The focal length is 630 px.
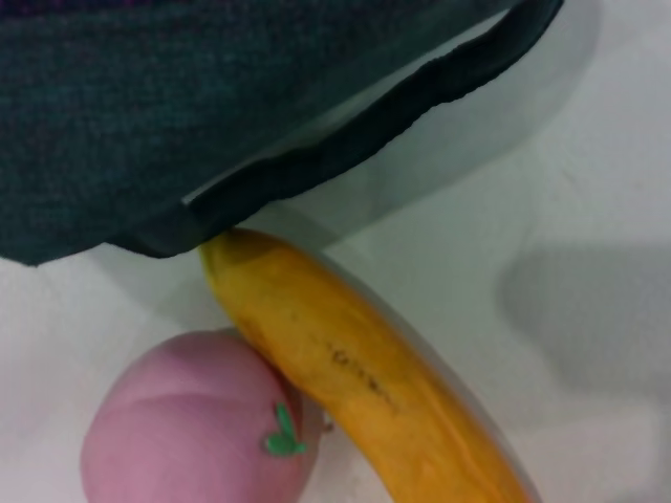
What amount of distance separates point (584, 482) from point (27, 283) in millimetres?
210

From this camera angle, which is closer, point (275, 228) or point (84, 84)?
point (84, 84)

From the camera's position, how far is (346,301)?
0.198 m

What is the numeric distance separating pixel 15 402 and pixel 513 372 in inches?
6.94

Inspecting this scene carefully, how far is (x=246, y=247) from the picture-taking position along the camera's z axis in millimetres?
205

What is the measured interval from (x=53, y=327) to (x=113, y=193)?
13.6 centimetres

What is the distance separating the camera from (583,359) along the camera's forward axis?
217 mm

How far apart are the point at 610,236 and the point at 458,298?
5.8 centimetres

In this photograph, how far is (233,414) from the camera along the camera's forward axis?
17.7 centimetres

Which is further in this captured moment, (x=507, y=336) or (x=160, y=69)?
(x=507, y=336)

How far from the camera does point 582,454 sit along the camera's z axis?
0.684ft

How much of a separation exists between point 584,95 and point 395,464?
15.6 cm

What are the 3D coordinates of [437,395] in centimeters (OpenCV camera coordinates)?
(2.8, 4.1, 18.6)

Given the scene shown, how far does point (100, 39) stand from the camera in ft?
0.360

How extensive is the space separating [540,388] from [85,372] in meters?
0.160

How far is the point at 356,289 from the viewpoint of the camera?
231mm

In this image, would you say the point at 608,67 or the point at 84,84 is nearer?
the point at 84,84

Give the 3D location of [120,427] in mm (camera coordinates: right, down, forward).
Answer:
(-60, 47, 174)

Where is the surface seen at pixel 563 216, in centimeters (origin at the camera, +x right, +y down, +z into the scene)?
(8.0, -1.4, 23.1)

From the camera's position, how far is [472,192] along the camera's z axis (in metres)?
0.237

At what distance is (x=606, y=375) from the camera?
215 millimetres
